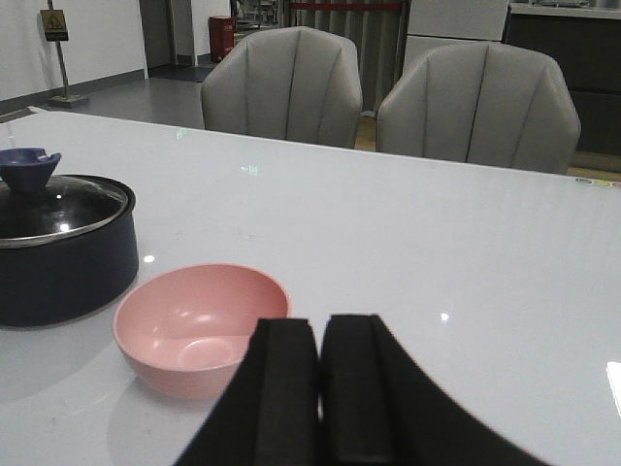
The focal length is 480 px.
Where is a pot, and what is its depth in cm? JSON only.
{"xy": [68, 237], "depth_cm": 40.3}
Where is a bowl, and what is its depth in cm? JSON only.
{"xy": [184, 327], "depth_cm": 40.8}
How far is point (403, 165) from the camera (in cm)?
85.5
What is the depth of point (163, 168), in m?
0.804
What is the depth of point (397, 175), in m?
0.810
